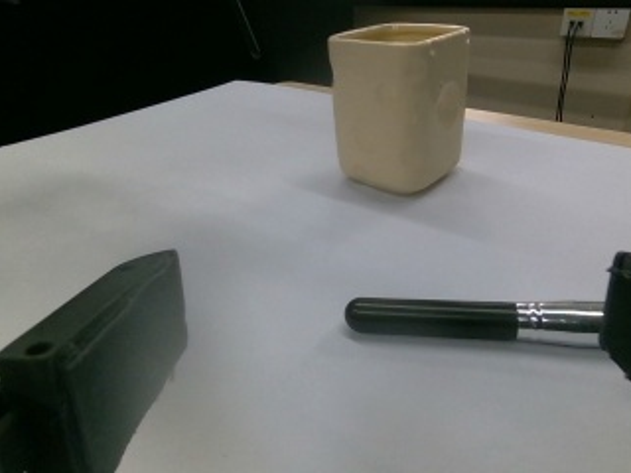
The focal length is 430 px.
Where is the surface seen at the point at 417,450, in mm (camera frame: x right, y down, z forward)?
(38, 80, 156)

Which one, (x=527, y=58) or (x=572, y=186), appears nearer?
(x=572, y=186)

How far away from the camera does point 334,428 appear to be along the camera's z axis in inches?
6.61

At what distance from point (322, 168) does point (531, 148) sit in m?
0.189

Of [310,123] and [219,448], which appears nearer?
[219,448]

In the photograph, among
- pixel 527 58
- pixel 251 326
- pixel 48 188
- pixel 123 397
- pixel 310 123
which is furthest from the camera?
pixel 527 58

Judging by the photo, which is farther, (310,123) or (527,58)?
(527,58)

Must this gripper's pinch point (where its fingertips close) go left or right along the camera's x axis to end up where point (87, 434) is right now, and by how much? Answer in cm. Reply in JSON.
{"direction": "left", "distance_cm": 5.0}

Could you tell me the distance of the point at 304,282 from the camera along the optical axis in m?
0.248

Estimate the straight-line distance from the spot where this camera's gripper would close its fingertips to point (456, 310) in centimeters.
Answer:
9.7

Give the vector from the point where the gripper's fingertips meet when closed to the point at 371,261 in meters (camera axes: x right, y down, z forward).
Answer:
(0.016, 0.007, 0.146)

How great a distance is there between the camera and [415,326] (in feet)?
0.641

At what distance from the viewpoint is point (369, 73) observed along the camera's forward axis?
0.920ft

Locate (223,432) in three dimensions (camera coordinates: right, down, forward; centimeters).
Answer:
(-3.6, 7.8, 17.4)

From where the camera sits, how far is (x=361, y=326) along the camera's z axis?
20.3cm

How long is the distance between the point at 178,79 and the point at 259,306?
902 mm

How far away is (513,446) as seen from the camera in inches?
5.96

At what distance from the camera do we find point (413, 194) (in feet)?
1.058

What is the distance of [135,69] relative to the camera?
3.025ft

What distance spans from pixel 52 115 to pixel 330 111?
60.5 centimetres

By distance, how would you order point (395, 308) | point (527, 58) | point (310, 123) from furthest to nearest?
1. point (527, 58)
2. point (310, 123)
3. point (395, 308)

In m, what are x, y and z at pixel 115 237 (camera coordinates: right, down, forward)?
(-0.141, 0.001, 0.315)

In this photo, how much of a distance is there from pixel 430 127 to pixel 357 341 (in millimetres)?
162

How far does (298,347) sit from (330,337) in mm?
16

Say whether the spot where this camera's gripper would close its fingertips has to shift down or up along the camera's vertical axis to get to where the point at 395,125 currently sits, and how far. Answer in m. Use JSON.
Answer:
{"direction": "up", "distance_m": 0.083}

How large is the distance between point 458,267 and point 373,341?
75 millimetres

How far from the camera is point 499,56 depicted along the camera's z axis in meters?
1.368
